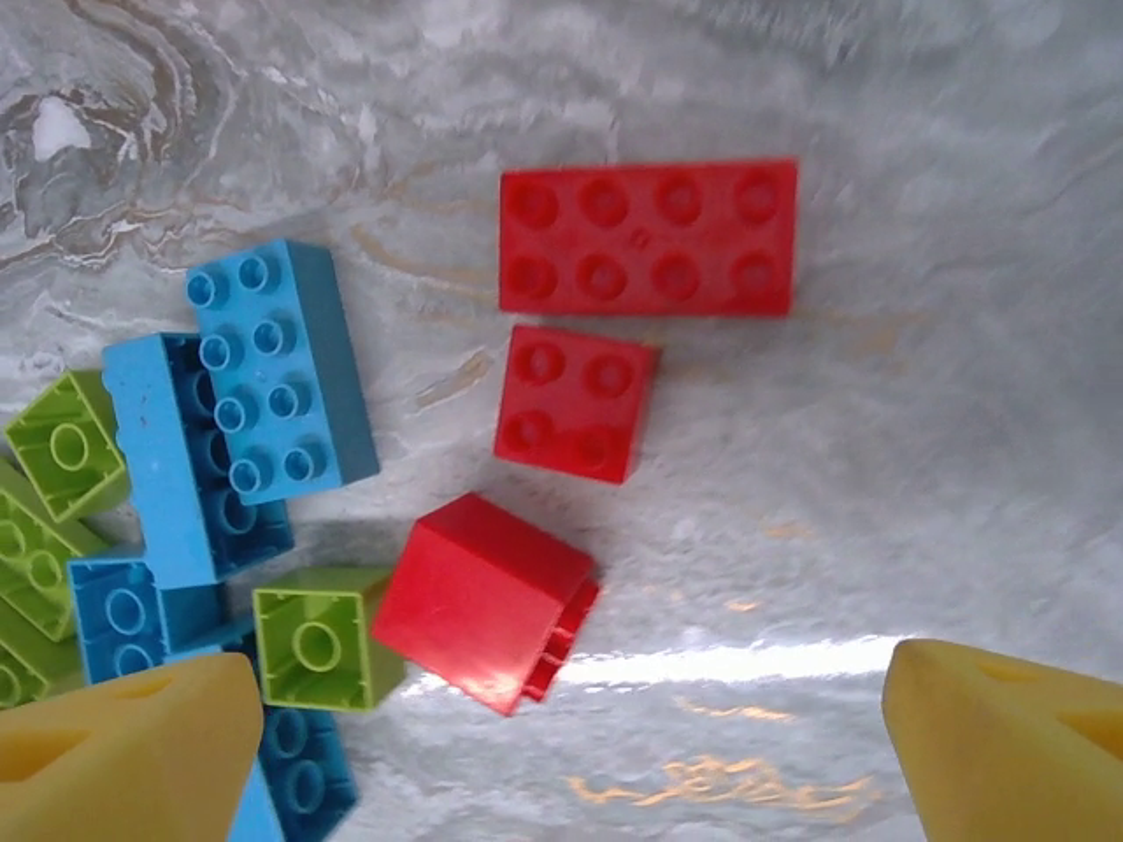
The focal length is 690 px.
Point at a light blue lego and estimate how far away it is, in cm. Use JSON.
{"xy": [134, 627], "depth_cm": 18.9}
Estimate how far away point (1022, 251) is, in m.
0.144
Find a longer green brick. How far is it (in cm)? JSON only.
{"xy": [37, 548], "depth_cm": 21.1}
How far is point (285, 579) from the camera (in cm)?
18.1
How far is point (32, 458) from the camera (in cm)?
19.1
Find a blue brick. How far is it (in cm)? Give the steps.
Pixel: (278, 358)
Edges: (214, 385), (353, 353)
Size in pixels = √((353 - 214)² + (385 - 353)²) = 143 px
True size ≈ 3.6 cm
Distance from the camera = focal length · true size / size in pixels = 690 · 3.6 / 143 = 17.4 cm
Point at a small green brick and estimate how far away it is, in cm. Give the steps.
Pixel: (321, 658)
Edges: (321, 566), (337, 711)
Size in pixels = √((337 - 321)² + (711 - 566)²) = 146 px
True size ≈ 3.7 cm
Distance from the camera = focal length · true size / size in pixels = 690 · 3.7 / 146 = 17.5 cm
